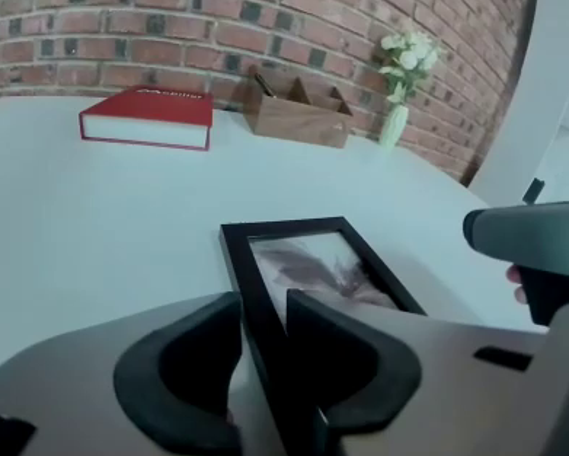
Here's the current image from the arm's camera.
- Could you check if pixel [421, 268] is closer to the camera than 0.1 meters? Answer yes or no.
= No.
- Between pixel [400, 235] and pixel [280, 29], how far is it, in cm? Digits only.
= 46.4
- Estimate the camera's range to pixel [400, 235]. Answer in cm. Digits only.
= 23.5
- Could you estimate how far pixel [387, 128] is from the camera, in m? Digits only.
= 0.545
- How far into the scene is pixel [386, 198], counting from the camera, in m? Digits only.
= 0.298
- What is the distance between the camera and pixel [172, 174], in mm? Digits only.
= 198
